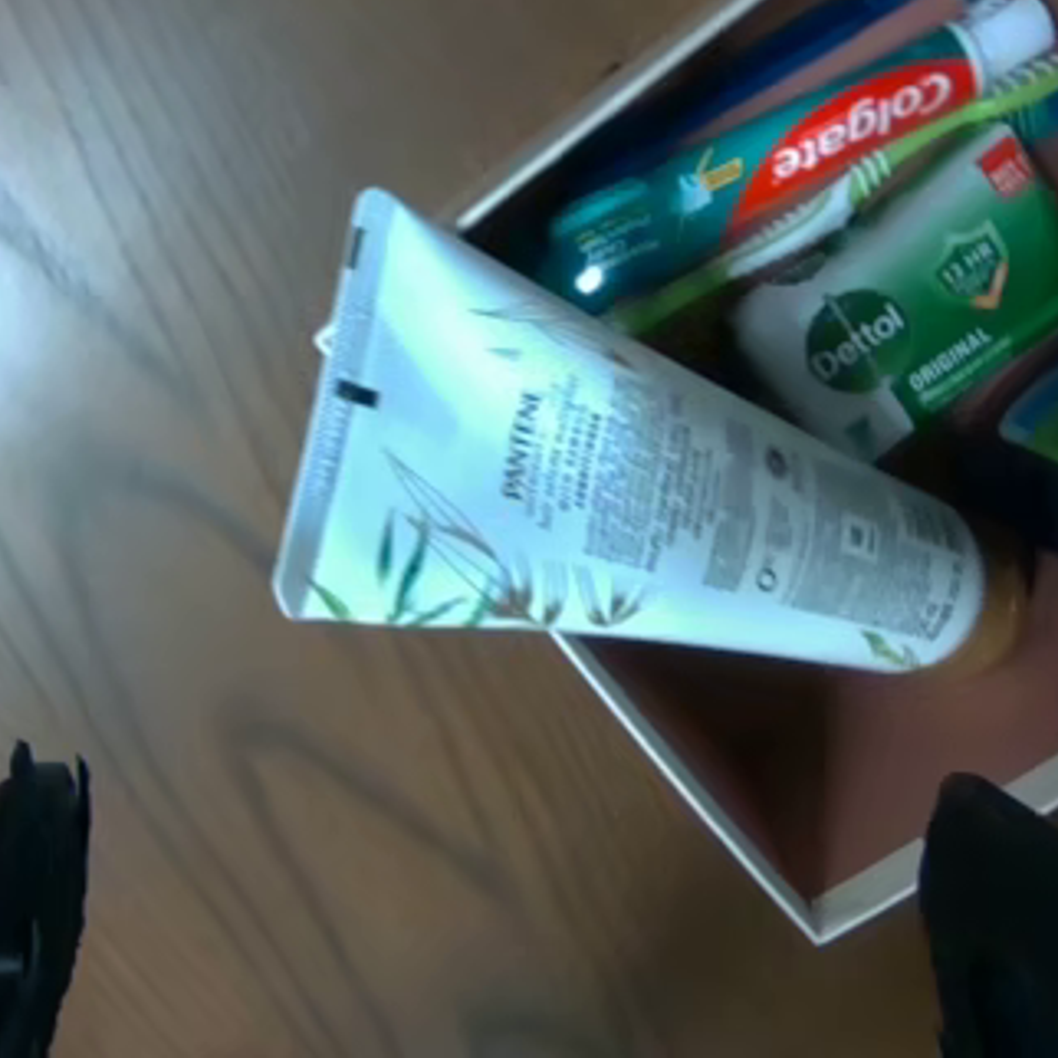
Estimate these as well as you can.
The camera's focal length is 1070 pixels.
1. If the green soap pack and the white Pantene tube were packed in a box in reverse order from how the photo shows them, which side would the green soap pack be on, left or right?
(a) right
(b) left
b
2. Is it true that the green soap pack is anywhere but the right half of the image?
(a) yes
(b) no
b
